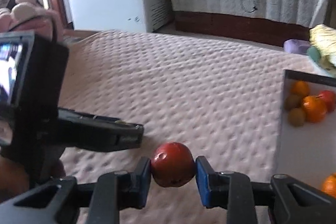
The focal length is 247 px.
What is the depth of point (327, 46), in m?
0.420
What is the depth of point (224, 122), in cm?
33.4
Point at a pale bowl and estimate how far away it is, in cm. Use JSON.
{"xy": [313, 53], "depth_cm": 44.5}
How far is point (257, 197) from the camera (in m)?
0.087
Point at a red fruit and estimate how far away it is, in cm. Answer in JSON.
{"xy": [172, 169], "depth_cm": 13.7}
